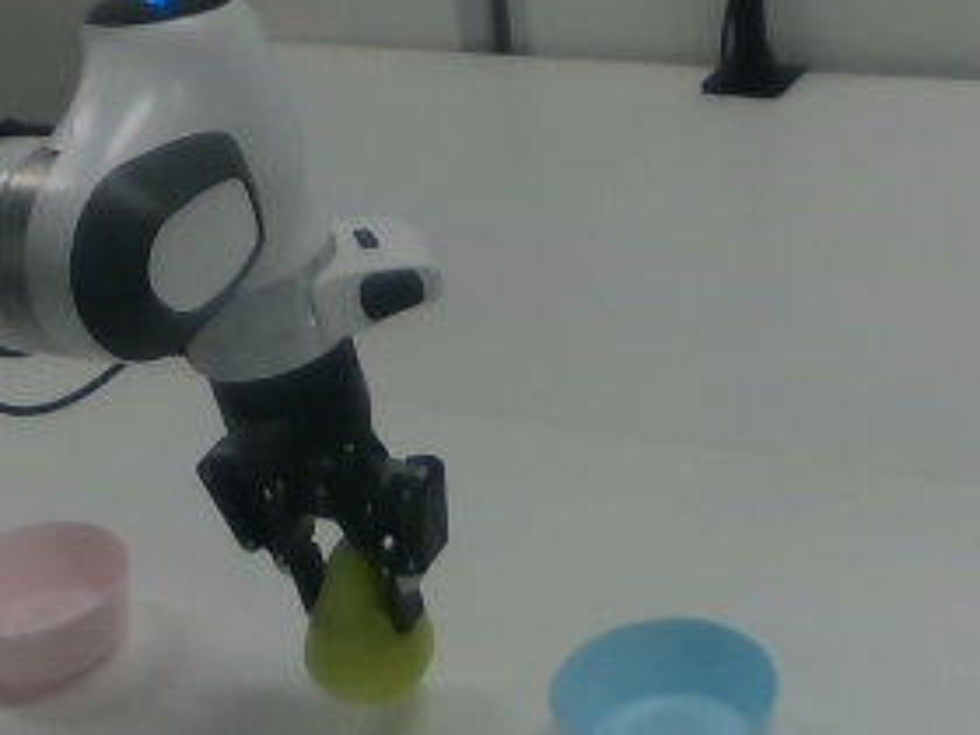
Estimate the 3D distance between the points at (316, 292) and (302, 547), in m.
0.186
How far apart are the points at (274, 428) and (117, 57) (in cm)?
20.3
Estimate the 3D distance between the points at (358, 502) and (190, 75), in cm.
24.9
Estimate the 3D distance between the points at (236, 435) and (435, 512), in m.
0.109
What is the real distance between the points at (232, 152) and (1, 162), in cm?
10.0
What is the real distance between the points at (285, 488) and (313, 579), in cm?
8.1
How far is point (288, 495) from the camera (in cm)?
108.9
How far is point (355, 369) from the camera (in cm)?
105.0
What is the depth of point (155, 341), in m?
0.915
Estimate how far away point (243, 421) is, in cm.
103.9
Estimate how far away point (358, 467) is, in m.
1.060
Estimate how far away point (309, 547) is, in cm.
114.3
